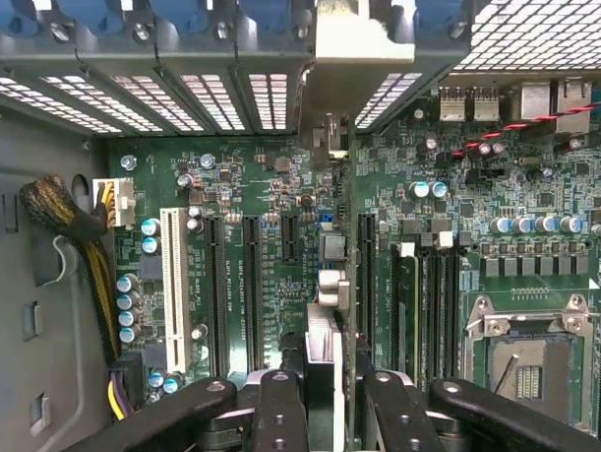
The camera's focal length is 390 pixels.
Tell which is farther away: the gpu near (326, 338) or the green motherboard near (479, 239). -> The green motherboard.
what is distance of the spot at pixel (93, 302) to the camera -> 0.196 metres.
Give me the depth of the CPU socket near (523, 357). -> 0.216 metres.
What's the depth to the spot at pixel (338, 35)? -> 0.094 metres.
